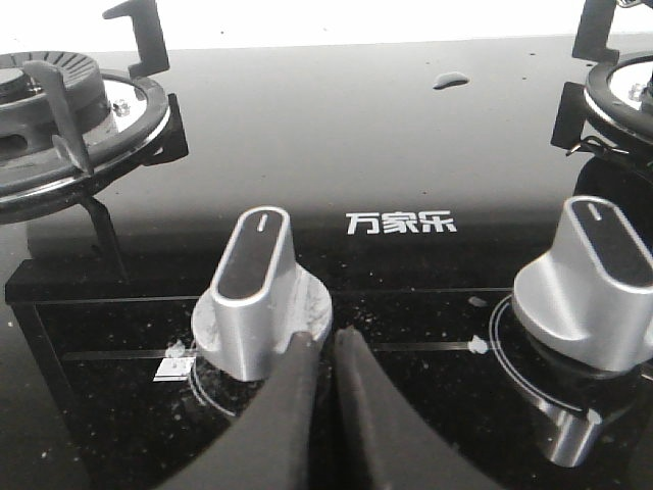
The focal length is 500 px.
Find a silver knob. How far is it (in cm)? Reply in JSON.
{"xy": [261, 298], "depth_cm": 13.7}
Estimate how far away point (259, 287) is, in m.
0.139
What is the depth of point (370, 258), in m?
0.211
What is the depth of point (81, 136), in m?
0.256
